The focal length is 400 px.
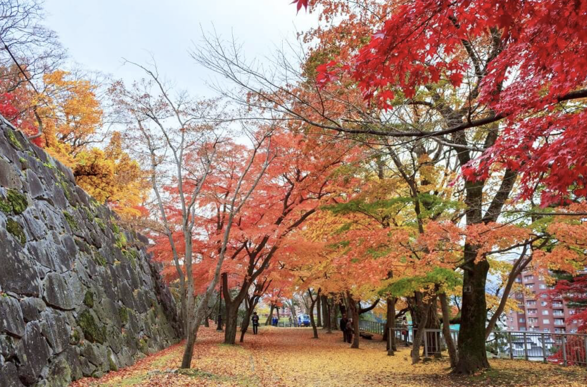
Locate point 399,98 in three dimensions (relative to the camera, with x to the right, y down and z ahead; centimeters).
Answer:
(194, -175, 730)

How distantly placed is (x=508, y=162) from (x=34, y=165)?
851 centimetres

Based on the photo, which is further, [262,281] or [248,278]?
[262,281]

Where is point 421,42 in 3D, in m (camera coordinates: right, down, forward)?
(1.24, -1.46, 3.86)

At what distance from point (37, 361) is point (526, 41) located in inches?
304

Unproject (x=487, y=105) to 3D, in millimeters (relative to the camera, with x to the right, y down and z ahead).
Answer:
(2628, -1196, 5398)

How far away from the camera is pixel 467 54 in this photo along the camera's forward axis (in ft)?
22.9

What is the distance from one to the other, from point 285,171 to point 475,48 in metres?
8.45

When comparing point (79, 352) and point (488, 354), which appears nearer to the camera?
point (79, 352)

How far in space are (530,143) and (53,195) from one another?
29.1 feet

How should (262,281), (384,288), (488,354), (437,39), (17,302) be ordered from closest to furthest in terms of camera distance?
(437,39) < (17,302) < (384,288) < (488,354) < (262,281)

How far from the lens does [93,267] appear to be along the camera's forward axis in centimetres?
947

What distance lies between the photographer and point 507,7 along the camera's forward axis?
3.19 meters

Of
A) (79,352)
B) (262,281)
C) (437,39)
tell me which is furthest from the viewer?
(262,281)

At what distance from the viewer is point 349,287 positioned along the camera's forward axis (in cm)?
1750

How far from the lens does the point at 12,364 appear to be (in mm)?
5332

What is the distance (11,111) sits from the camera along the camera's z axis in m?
11.6

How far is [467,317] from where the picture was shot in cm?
967

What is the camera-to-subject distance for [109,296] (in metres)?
9.95

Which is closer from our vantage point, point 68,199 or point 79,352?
point 79,352

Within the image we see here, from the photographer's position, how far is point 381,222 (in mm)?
12453

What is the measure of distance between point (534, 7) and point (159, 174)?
10558 mm

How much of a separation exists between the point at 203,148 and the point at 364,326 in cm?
2317
